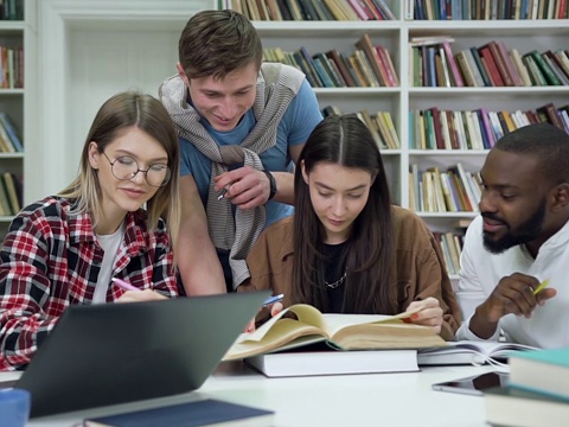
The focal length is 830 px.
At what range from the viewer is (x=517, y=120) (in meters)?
4.64

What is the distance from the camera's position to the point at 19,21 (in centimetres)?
445

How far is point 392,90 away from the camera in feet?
14.7

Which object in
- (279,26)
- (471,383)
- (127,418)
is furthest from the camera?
(279,26)

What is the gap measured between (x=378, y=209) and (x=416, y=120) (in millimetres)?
2627

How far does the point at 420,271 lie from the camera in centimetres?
200

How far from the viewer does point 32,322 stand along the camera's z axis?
1.52 meters

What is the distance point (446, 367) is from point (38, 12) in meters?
3.73

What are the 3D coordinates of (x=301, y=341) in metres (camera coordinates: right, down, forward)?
(0.03, 0.22, 1.47)

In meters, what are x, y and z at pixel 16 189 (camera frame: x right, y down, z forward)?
(-1.47, -0.13, 4.53)

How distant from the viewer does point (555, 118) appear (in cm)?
457

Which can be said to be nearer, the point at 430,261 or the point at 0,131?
the point at 430,261

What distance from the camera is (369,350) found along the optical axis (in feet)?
4.84

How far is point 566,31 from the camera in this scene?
4708 mm

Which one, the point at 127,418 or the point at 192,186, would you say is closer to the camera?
the point at 127,418

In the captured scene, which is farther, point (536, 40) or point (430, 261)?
point (536, 40)

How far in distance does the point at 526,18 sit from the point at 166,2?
1978mm

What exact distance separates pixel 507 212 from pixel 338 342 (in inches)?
23.4

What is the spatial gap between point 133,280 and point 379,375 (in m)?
0.65

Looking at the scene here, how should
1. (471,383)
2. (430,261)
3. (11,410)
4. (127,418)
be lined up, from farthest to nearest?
(430,261) → (471,383) → (127,418) → (11,410)

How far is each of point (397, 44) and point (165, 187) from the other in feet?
9.67

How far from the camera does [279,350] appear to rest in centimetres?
146

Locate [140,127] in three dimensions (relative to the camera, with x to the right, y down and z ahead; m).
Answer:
(-0.32, -0.19, 1.83)
